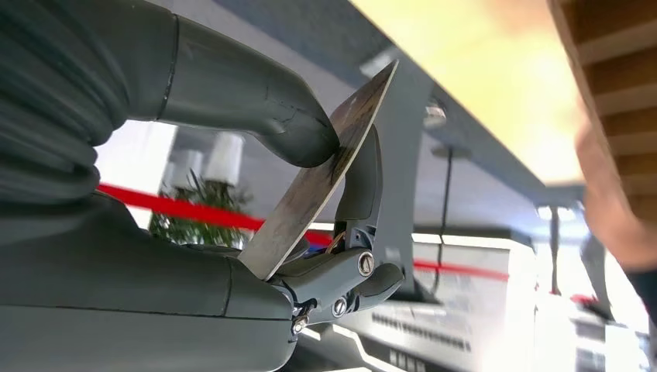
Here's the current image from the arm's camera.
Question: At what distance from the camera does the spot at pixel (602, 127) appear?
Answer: Somewhere near 14.8 cm.

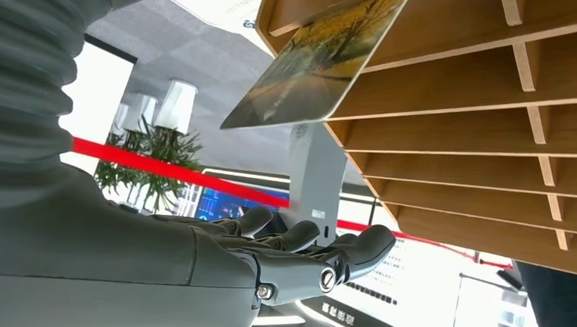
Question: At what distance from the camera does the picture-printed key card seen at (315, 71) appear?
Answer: Somewhere near 10.1 cm.

